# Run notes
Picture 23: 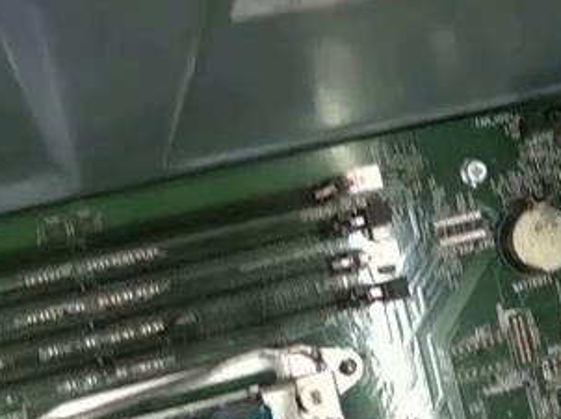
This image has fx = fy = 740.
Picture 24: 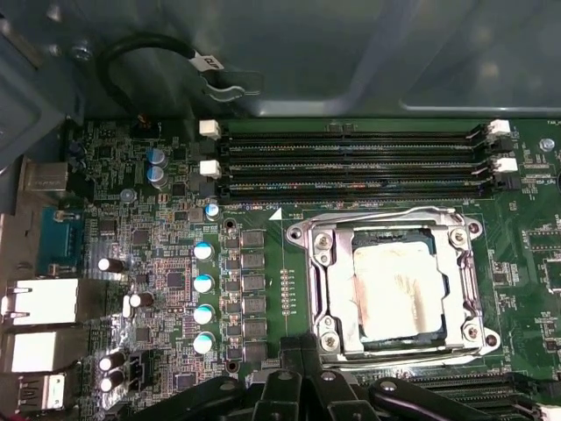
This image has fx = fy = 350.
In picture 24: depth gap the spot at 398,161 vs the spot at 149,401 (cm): 3.0
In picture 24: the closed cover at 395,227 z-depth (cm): 17.1
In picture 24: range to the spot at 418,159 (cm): 18.4
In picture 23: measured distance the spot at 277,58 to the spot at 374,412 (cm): 11.7
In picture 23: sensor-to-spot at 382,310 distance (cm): 21.4
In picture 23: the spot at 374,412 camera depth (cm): 20.9
